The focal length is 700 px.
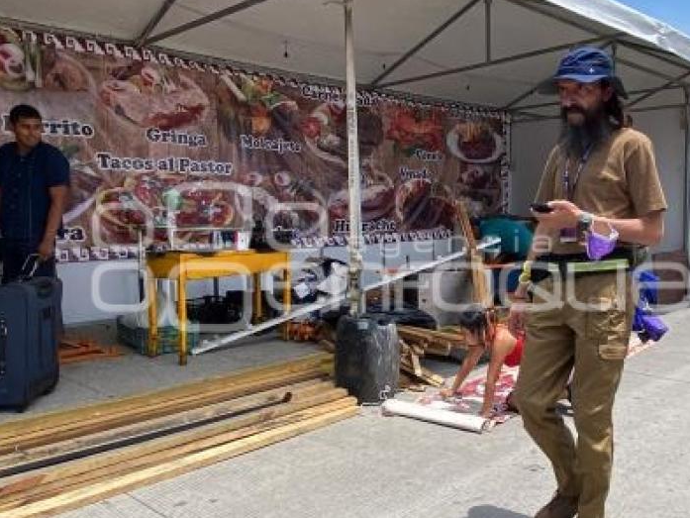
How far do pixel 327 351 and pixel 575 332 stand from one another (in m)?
3.68

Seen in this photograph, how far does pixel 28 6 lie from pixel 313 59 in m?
3.26

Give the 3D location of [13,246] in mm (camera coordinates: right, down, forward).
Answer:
(-2367, -92, 5062)

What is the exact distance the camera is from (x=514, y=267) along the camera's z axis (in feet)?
23.6

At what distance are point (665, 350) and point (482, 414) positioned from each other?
108 inches

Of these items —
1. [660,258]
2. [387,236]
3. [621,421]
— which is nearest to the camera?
[621,421]

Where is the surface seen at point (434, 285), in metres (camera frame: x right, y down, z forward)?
(0.83, 0.25, 6.43)

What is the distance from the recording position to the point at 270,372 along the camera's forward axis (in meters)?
5.14

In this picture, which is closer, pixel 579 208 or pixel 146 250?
pixel 579 208

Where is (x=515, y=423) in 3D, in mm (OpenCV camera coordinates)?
(1014, 979, 4110)

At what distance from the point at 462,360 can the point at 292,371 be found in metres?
1.47

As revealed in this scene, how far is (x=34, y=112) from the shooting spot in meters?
4.90

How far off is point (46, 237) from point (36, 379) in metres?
1.07

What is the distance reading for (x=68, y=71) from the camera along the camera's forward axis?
6.98m

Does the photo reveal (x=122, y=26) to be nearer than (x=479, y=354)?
No

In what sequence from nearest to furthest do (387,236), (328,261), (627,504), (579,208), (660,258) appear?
(579,208) → (627,504) → (328,261) → (660,258) → (387,236)

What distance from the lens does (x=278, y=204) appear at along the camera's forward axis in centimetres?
891

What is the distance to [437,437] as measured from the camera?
3.89m

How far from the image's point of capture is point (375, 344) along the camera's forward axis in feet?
14.8

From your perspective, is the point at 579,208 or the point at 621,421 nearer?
the point at 579,208

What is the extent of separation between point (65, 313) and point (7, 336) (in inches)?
114

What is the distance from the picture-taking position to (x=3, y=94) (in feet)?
21.6

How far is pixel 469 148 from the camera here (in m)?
11.8
